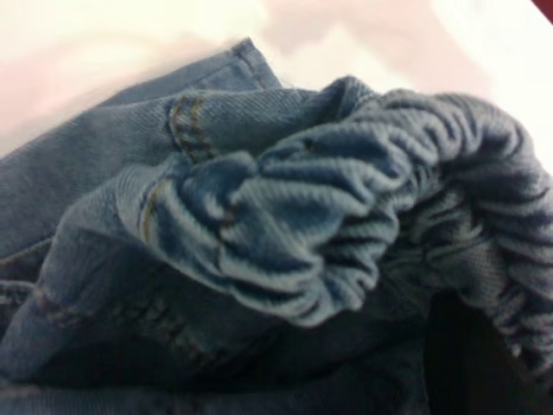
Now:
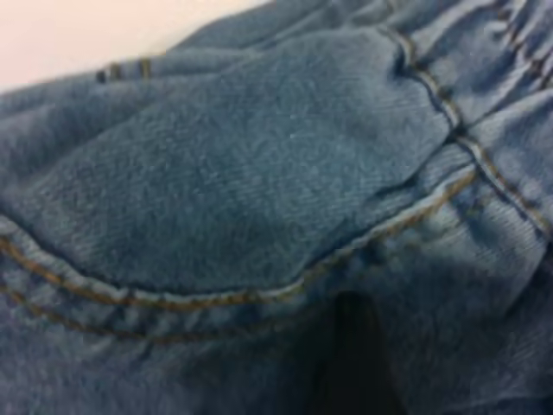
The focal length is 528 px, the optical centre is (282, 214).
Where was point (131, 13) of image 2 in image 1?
[73, 81]
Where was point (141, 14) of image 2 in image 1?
[80, 82]
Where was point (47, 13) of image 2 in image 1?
[14, 78]
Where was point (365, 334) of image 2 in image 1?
on the gripper
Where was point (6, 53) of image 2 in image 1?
out of view
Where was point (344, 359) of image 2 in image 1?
on the gripper
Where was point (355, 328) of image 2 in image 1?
on the gripper
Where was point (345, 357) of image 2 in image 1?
on the gripper
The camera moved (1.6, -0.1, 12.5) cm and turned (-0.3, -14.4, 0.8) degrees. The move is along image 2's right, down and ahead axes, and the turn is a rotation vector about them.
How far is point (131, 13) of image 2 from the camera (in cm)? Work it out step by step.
In image 1: (73, 81)
Lens distortion: small
Without the rotation = (73, 81) rotated by (0.3, 14.4, -0.8) degrees = (213, 88)
Disparity in x = 213 − 131 = 82 px
Pixels from centre = 213 − 282 = -69 px
Depth = (focal length × move right − pixels from centre × move ahead) / disparity = (528 × 1.6 − (-69) × 12.5) / 82 = (844.8 − (-862.5)) / 82 = 1707.3 / 82 = 20.8 cm
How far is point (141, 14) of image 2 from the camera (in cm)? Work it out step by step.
In image 1: (80, 82)
Lens distortion: small
Without the rotation = (80, 82) rotated by (0.3, 14.4, -0.8) degrees = (220, 89)
Disparity in x = 220 − 141 = 79 px
Pixels from centre = 220 − 282 = -62 px
Depth = (focal length × move right − pixels from centre × move ahead) / disparity = (528 × 1.6 − (-62) × 12.5) / 79 = (844.8 − (-775)) / 79 = 1619.8 / 79 = 20.5 cm
